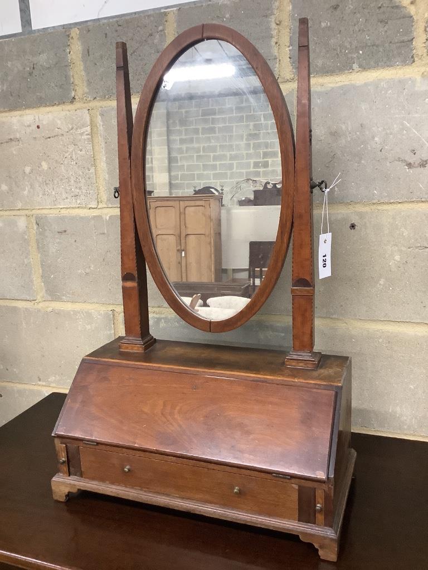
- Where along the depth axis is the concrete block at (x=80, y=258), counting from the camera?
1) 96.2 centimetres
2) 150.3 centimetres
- 2) 150.3 centimetres
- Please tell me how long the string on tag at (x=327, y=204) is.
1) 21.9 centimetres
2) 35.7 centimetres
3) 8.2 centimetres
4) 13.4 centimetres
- 4) 13.4 centimetres
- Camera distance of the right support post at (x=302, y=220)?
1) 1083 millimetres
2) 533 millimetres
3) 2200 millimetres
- 1) 1083 millimetres
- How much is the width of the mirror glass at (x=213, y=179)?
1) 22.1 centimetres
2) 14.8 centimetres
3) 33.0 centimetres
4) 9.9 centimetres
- 1) 22.1 centimetres
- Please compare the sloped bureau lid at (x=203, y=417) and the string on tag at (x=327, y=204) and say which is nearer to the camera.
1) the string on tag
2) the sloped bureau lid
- 2) the sloped bureau lid
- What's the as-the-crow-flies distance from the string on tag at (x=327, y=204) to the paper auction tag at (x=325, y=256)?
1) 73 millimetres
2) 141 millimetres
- 2) 141 millimetres
